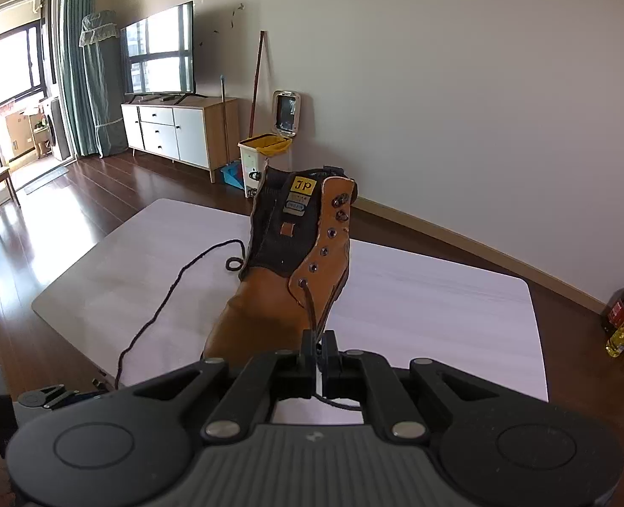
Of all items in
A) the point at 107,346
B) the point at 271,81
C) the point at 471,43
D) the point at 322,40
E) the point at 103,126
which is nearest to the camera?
the point at 107,346

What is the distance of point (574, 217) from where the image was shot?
3.630ft

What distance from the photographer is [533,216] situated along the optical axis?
1256 mm

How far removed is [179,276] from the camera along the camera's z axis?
443 mm

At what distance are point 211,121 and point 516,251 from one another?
197.3 centimetres

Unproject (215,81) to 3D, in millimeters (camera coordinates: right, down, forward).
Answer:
(-708, -1268, 1996)

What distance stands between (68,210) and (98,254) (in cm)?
218.0

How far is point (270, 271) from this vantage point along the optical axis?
332 mm

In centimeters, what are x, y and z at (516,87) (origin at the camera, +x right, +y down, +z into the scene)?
(88.3, -73.0, 102.1)

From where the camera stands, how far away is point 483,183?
1.351 meters

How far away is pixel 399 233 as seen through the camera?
167.4 cm

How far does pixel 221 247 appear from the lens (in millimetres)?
505

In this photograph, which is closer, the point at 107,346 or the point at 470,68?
the point at 107,346

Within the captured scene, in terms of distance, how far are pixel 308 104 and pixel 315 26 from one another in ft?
1.582

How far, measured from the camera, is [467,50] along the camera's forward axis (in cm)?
106.4

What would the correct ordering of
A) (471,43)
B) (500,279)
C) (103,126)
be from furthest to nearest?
(103,126)
(471,43)
(500,279)

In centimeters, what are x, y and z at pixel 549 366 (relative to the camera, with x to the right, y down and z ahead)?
(97.7, 45.7, 96.5)

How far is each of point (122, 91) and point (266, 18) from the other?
2042 mm

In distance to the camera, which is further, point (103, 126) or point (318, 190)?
point (103, 126)

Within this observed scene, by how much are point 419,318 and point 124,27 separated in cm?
341.0

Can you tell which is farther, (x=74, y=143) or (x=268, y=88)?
(x=74, y=143)

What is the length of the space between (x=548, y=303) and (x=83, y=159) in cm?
444.5

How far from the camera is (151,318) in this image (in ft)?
1.235
